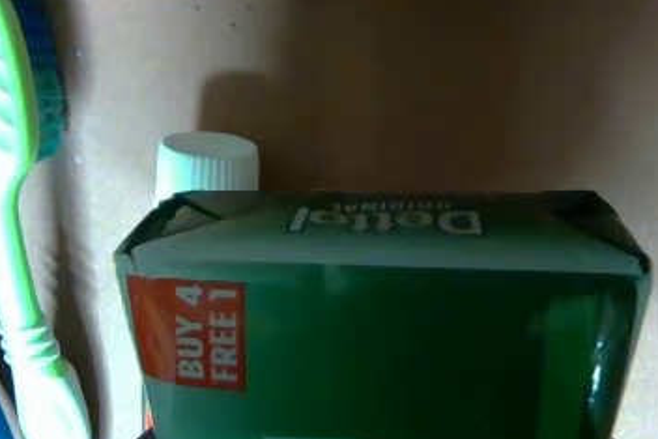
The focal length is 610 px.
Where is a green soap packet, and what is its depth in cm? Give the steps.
Position in the image: (382, 337)
Edges: (146, 378), (623, 378)
Span in pixels = 623 - 146 = 477 px
Real span ~ 4.9 cm
Depth = focal length * real span / span in pixels = 610 * 4.9 / 477 = 6.3 cm
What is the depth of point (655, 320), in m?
0.117
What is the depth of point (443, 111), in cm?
10.8
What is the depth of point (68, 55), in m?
0.106
